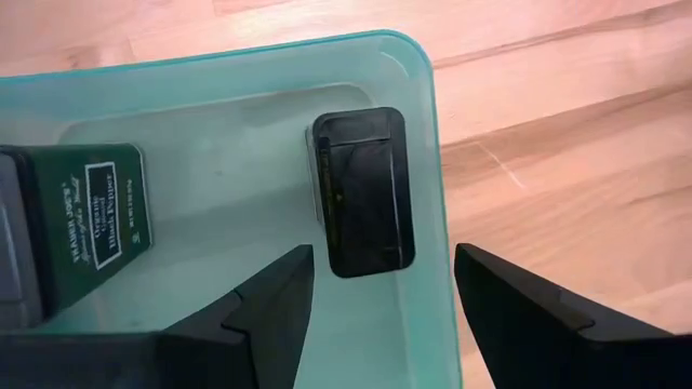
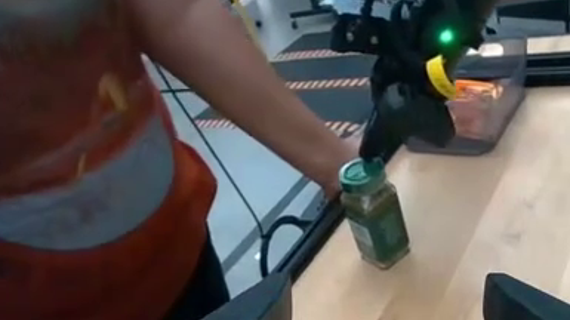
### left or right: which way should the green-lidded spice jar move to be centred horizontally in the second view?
left

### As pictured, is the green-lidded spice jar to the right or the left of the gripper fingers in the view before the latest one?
left

